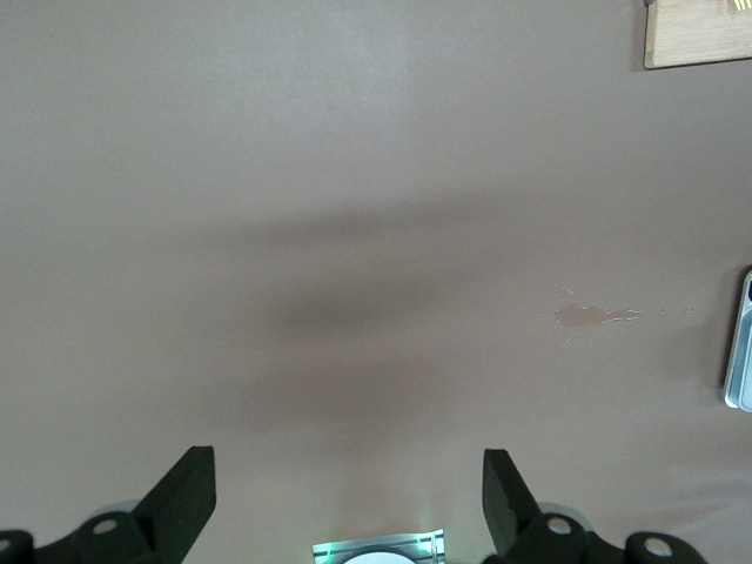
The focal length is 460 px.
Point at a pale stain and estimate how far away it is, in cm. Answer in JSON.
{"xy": [572, 316], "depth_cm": 57.2}
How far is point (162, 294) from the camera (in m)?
0.525
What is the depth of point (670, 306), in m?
0.578
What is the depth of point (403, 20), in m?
0.452
